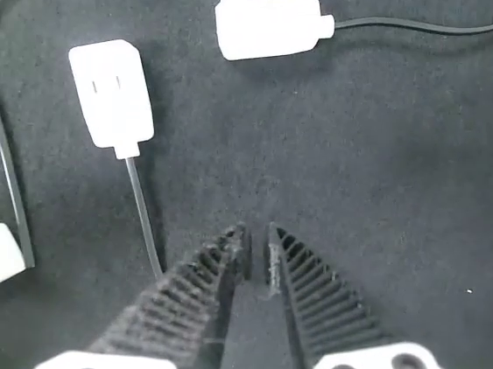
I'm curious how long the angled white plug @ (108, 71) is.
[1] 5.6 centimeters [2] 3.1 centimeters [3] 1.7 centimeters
[1] 5.6 centimeters
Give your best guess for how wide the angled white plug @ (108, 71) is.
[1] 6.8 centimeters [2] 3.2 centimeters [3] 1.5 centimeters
[2] 3.2 centimeters
